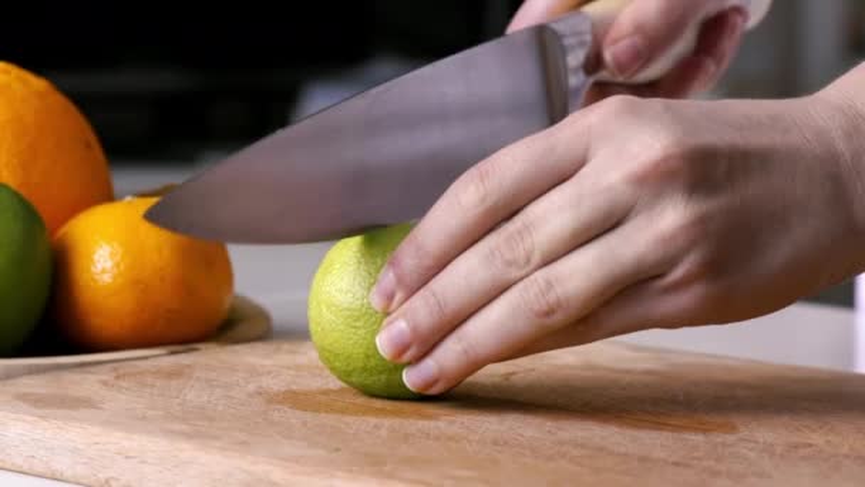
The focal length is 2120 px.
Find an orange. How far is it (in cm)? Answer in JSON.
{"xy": [135, 281], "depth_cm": 78.9}
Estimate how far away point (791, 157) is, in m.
0.642
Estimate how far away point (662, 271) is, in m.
0.647
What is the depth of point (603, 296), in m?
0.653
